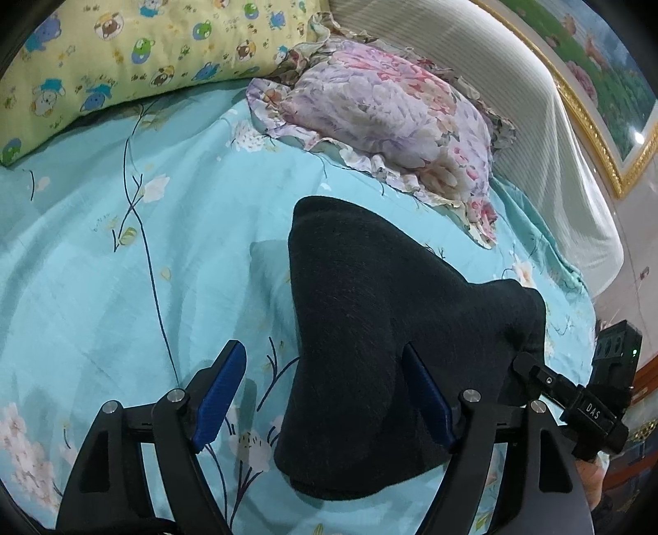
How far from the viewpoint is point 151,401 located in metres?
0.096

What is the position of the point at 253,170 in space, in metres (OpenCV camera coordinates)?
(-0.067, -0.102, 0.223)

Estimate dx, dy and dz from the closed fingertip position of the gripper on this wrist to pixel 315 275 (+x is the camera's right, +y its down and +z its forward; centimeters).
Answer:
(-0.4, -3.5, -1.0)

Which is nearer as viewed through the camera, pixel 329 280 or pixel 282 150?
pixel 329 280

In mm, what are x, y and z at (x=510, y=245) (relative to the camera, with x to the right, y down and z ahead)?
(400, -65, 430)

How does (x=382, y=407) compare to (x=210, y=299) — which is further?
(x=210, y=299)

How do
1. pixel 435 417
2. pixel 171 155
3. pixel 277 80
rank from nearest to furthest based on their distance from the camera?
pixel 435 417 < pixel 171 155 < pixel 277 80

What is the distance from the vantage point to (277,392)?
5.29 inches

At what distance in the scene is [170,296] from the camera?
0.127 metres

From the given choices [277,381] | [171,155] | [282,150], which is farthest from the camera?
[282,150]

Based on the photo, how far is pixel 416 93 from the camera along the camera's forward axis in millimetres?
302

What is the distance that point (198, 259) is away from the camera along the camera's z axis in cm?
15.6

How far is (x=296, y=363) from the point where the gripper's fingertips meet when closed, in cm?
3.1

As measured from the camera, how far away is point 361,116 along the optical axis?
292 millimetres

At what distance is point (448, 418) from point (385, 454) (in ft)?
0.118

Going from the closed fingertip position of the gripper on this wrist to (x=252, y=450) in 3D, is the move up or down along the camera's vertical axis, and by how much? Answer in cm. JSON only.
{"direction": "down", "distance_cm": 5.8}

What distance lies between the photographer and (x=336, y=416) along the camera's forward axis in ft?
0.282

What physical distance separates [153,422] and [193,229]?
0.460ft

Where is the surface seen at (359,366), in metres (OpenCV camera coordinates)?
(0.014, 0.035, 0.094)

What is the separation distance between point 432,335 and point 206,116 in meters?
0.293

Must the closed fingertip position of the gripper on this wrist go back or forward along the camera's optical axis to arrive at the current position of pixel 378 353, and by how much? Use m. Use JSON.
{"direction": "back", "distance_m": 0.031}

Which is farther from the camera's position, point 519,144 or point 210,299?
point 519,144

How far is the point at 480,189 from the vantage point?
357 mm

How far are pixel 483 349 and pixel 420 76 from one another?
0.409 meters

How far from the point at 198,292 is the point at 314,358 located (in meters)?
0.091

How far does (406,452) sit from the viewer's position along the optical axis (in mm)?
83

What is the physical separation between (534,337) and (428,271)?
0.137m
